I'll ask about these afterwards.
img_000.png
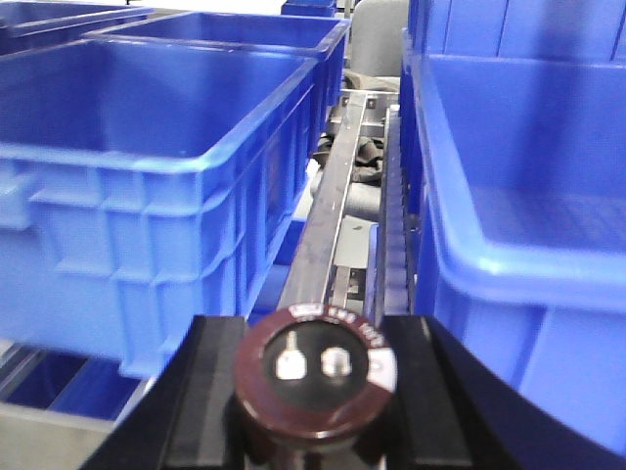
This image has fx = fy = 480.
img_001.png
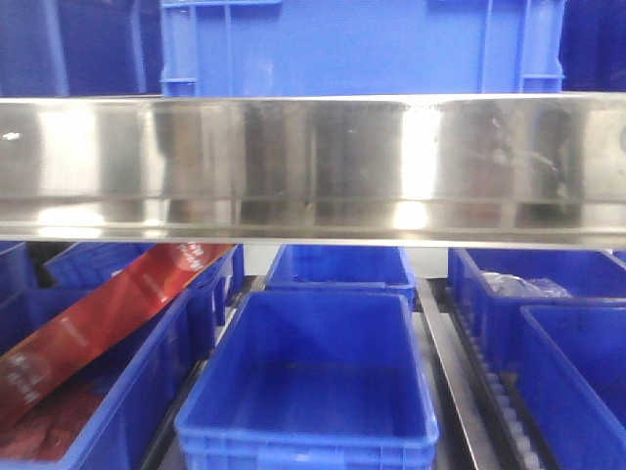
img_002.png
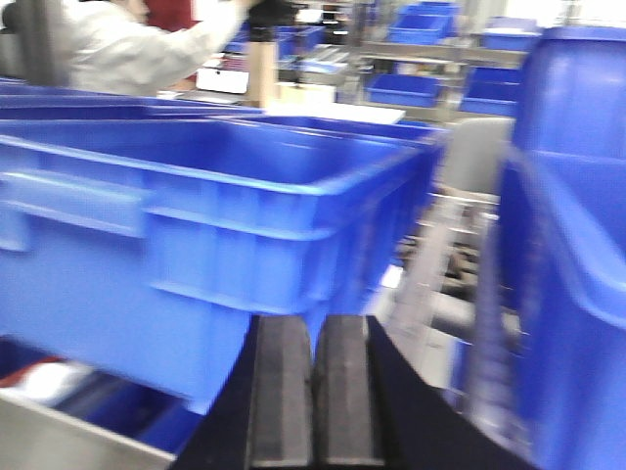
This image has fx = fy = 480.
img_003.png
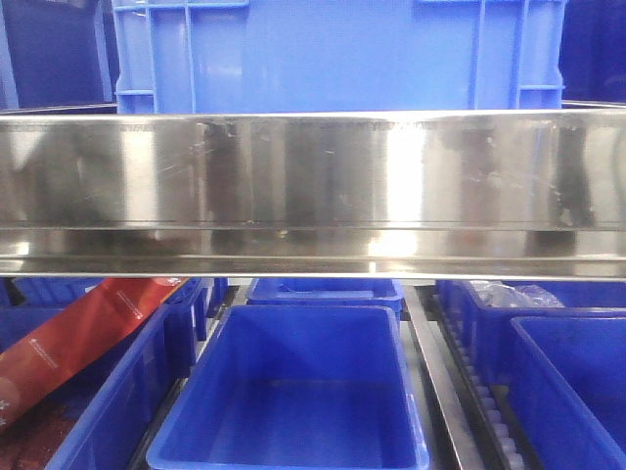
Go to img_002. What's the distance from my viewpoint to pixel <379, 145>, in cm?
Approx. 65.1 cm.
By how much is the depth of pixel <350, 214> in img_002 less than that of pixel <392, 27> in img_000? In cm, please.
134.8 cm.
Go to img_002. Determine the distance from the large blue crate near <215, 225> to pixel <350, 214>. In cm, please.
Approx. 10.8 cm.
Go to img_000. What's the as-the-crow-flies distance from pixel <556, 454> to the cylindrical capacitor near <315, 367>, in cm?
Approx. 3.8 cm.
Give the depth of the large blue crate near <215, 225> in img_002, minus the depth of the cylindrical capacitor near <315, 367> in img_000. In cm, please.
18.8 cm.
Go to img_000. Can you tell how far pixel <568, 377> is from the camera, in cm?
Approx. 23.1 cm.
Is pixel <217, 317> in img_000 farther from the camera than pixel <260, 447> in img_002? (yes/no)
Yes.
